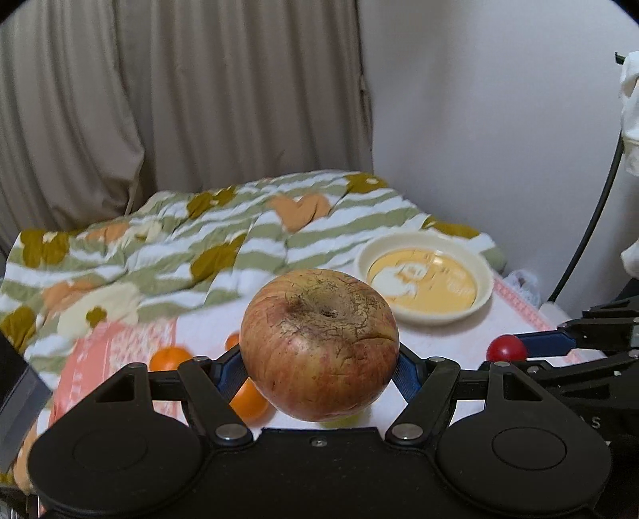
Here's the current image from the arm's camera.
- Could you estimate how far the cream bowl is from the camera (centimeters)? Digits only.
= 38.4
- Could you estimate how far the big wrinkled apple is from the camera (centimeters)? Digits only.
= 10.1
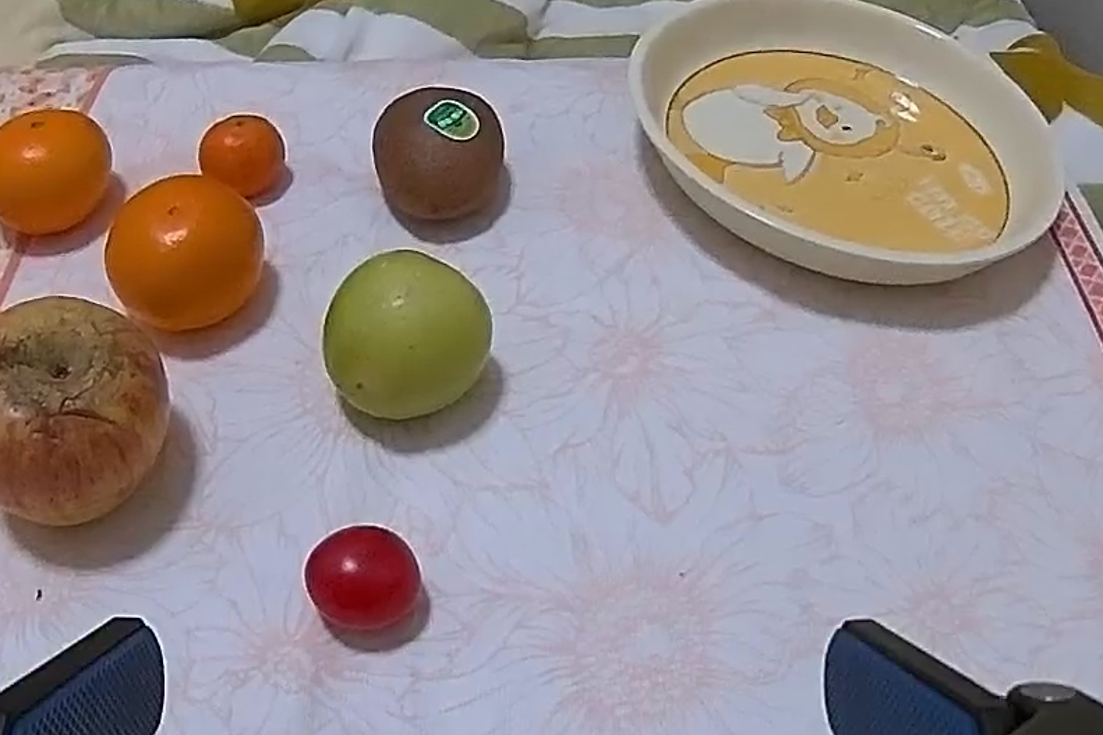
- Could you estimate how far the cream bowl is from the camera (centimeters)? Digits only.
= 44.5
- Could you estimate how far the big reddish apple is from the camera (centimeters)? Digits only.
= 28.4
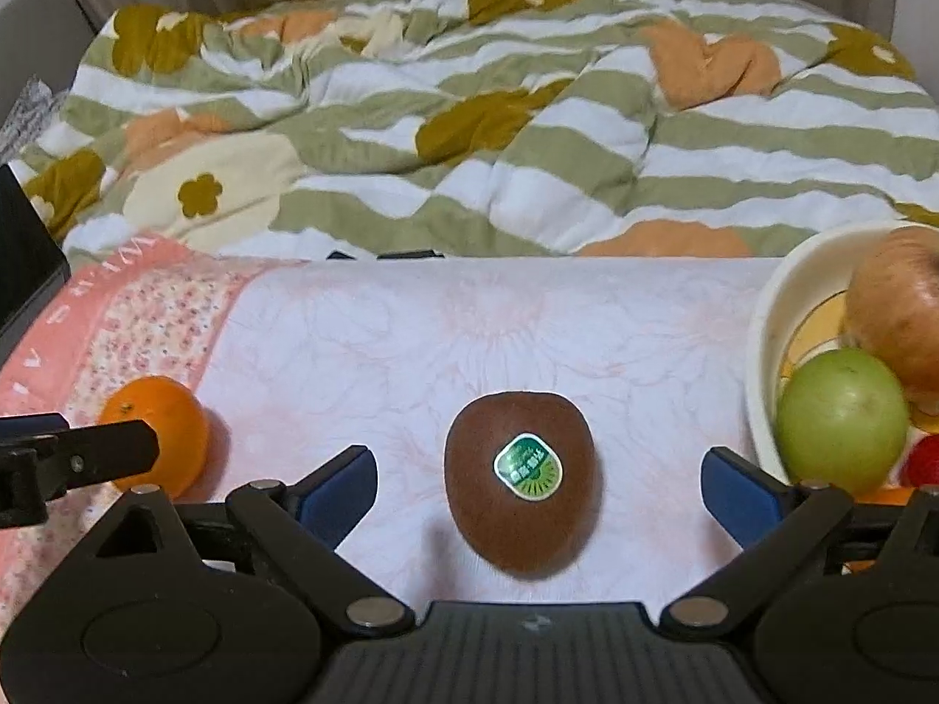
- Could you estimate how far the green sticker is from the camera (centimeters)? Digits only.
= 16.5
- Could you estimate how far the rumpled green-striped flowered quilt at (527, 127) is from the camera (centimeters)? Digits only.
= 57.0
